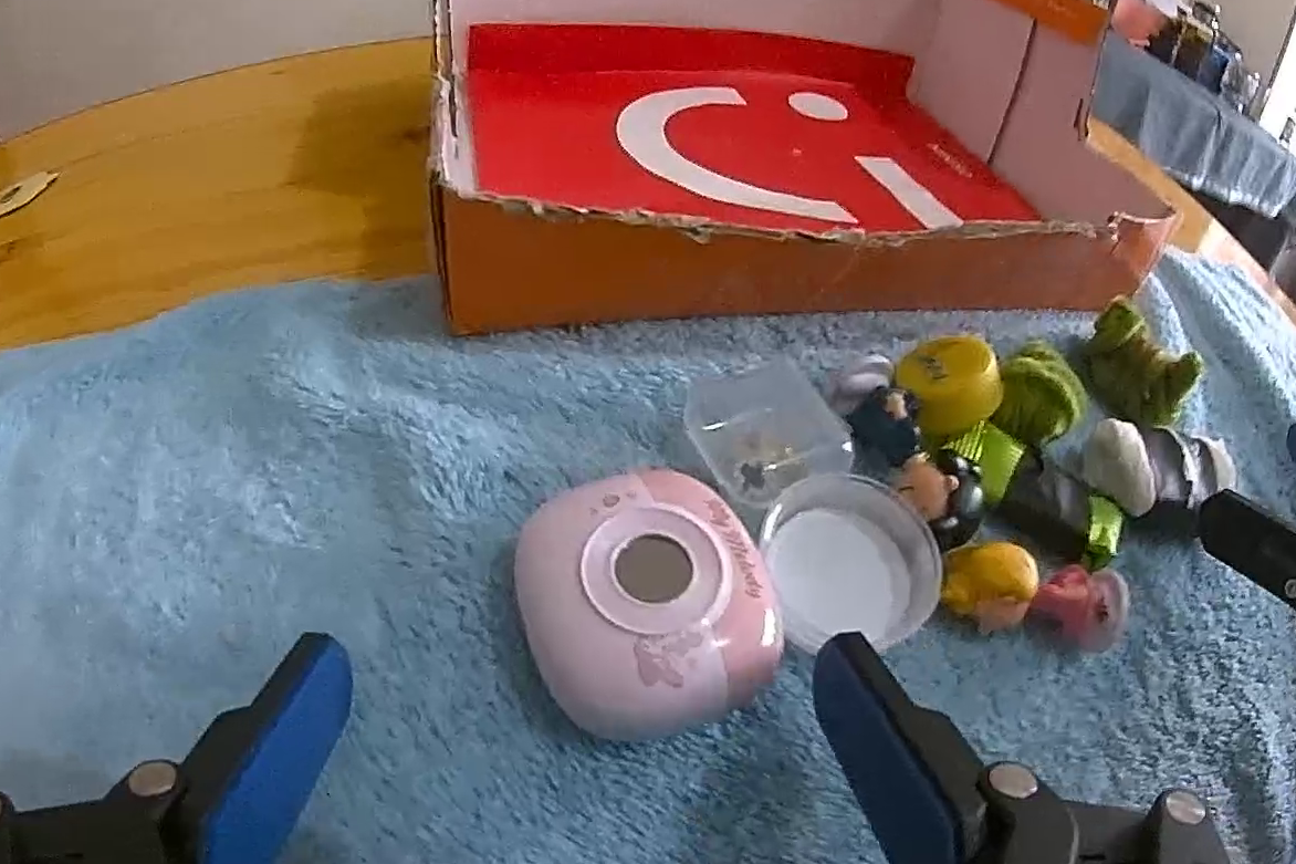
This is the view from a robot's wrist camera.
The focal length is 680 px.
Locate a blue fluffy towel and estimate the distance from the camera (millimetres). 159,489, 151 millimeters
Find the orange cardboard box. Give the pixel, then the depth in millimetres. 756,268, 171 millimeters
Where in the image do you see the wooden table, and how far from the camera (in millimetres)? 170,179, 264 millimeters
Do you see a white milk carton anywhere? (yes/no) no
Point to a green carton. not in view
How far away does the pink rounded case sit from the point where this was shot (millimetres)? Number only. 114
